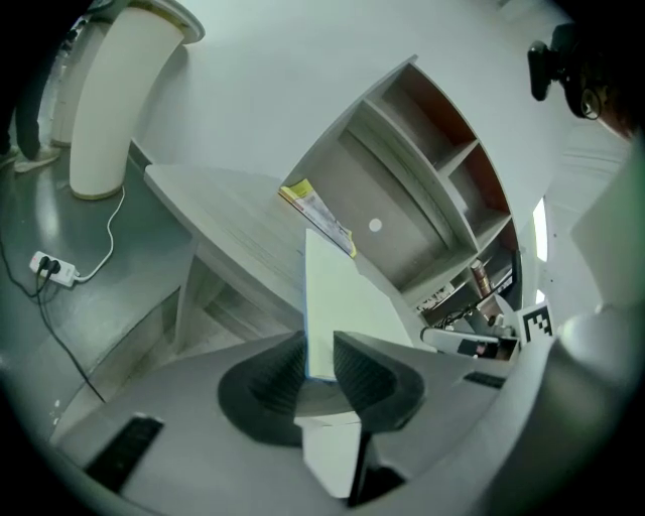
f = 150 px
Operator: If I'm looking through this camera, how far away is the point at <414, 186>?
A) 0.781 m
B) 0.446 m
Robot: B) 0.446 m
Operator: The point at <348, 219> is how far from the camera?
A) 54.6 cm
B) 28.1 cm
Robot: A) 54.6 cm
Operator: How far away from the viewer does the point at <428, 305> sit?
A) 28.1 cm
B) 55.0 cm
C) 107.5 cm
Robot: B) 55.0 cm
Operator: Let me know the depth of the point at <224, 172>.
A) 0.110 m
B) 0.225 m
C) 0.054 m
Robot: B) 0.225 m
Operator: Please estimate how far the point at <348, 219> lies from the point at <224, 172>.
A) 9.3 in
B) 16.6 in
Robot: B) 16.6 in
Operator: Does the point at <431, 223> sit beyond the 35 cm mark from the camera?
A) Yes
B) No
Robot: A) Yes
